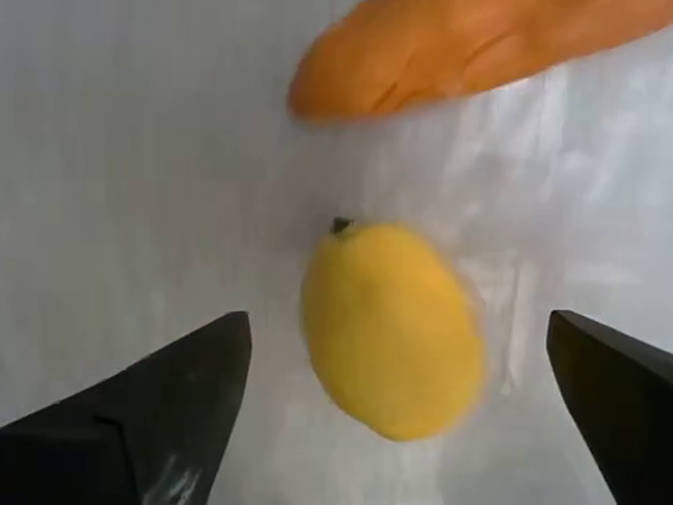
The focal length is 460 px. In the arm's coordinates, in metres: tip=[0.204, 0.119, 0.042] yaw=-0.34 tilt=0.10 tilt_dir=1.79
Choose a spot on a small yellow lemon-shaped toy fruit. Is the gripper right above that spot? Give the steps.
Small yellow lemon-shaped toy fruit: at (391, 333)
Going straight down, the gripper lands at: (396, 313)
Gap right in the picture ≈ -0.001 m
Gap up in the picture ≈ -0.006 m
Picture right, in the arm's axes = (cos(yaw), sin(yaw)) = (cos(-0.34), sin(-0.34)) = (0.943, -0.333)
Picture up, in the arm's axes = (-sin(yaw), cos(yaw)) = (0.333, 0.943)
Move = gap right × picture right + gap up × picture up = -0.001 × (0.943, -0.333) + (-0.006) × (0.333, 0.943) = (-0.003, -0.005) m
Target = tip + move = (0.204, 0.119) + (-0.003, -0.005) = (0.201, 0.114) m
Length of the move = √((-0.003)² + (-0.005)²) = 0.006 m
Lined up (within 0.02 m)? 0.006 < 0.02, so yes
